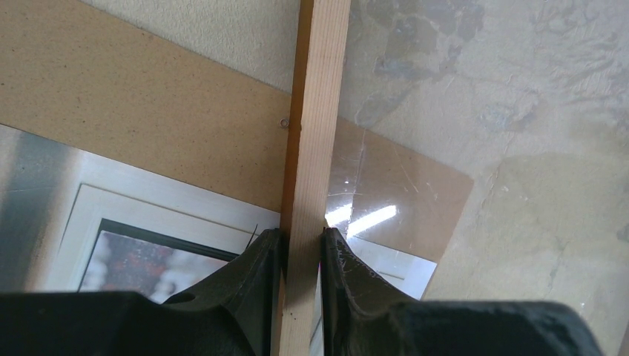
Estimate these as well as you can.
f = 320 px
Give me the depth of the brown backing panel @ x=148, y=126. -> I'd say 0.126m.
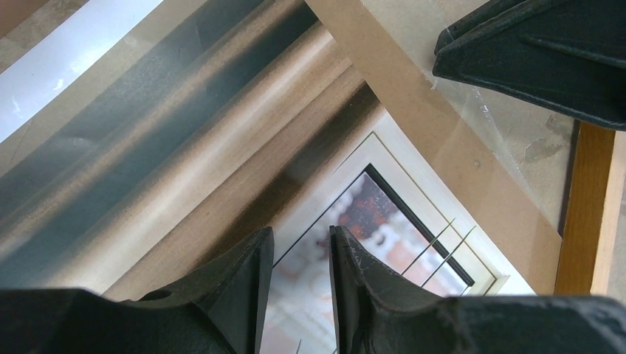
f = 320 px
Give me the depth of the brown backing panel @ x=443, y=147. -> I'd say 0.175m.
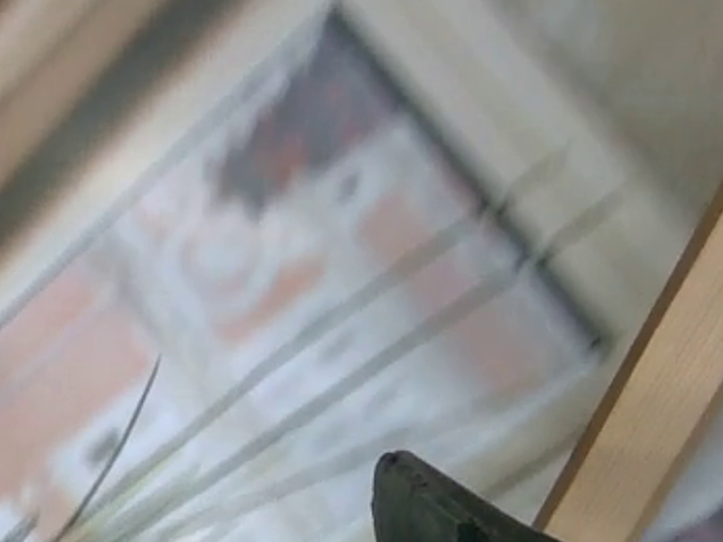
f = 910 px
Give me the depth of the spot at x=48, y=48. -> I'd say 0.236m.
